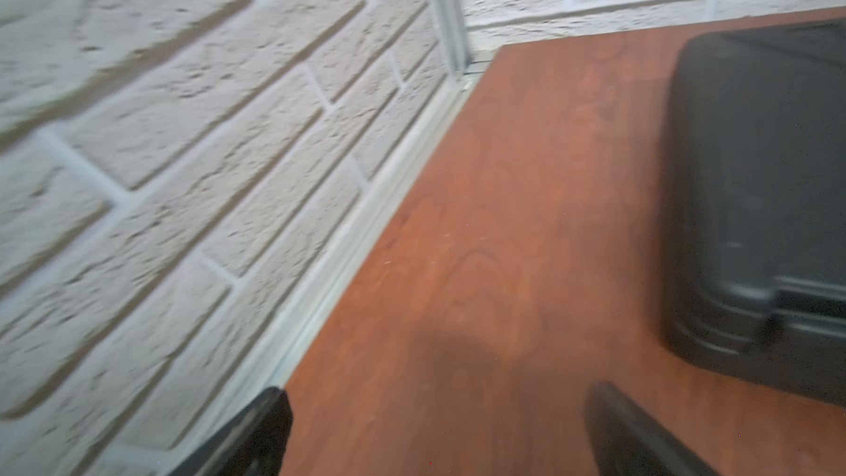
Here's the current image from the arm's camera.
[request] Along the gripper's forward direction, how far do the fingertips have left to the tool case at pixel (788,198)? (Unit: inches) Tell me briefly.
[reply] 1.8 inches in the pointing direction.
[request] Align with the tool case: left or right? Tell me briefly.
[reply] From what I can see, right.
[request] up or down in the picture so the gripper points at the tool case
Tell me briefly.
[reply] Up, in the image.
